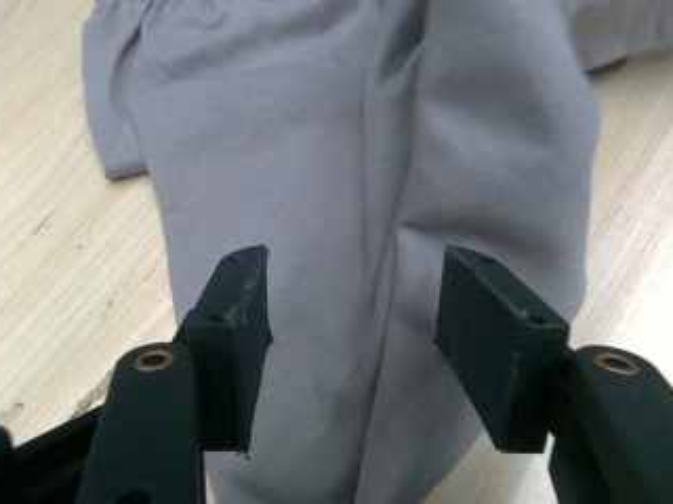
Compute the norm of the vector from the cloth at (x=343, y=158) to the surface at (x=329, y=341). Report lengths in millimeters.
74
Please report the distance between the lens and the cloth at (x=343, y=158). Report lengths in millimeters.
182
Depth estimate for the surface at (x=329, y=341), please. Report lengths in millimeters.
152
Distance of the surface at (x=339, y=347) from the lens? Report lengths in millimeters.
151
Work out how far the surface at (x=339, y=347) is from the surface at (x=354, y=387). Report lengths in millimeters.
14
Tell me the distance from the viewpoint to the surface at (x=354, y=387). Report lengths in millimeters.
144
